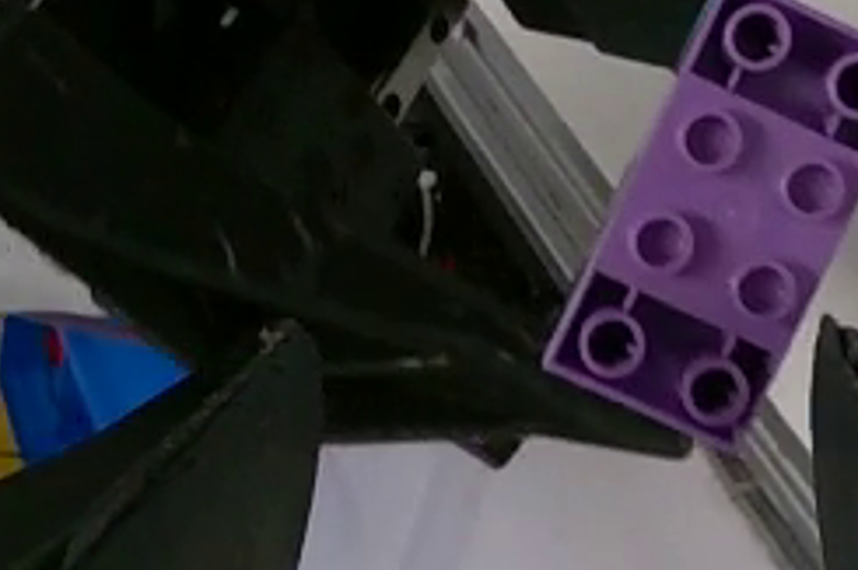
Q1. Is the width of the purple lego near 730,222 larger than 8 cm?
[A] Yes
[B] No
A1. B

Q2. Centring the purple lego near 730,222 horizontally in the frame: does it need to travel right or left?
[A] right
[B] left
A2. B

